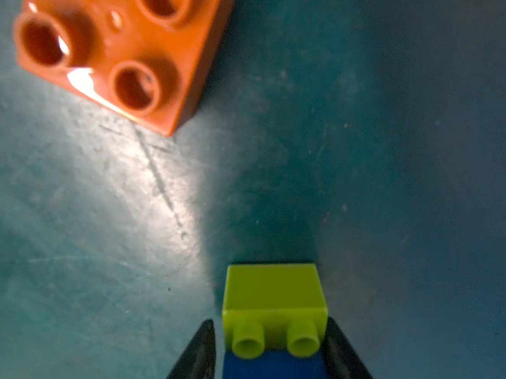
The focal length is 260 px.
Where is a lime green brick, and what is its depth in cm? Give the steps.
Position in the image: (274, 306)
Edge pixels: (222, 312), (327, 310)
Size in the image = sqrt((327 - 222)^2 + (312 - 310)^2) = 105 px
Real size: about 3.1 cm
Depth = focal length * real size / size in the image = 260 * 3.1 / 105 = 7.7 cm
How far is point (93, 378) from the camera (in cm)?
11.5
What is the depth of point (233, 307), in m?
0.077
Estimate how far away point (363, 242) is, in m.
0.092
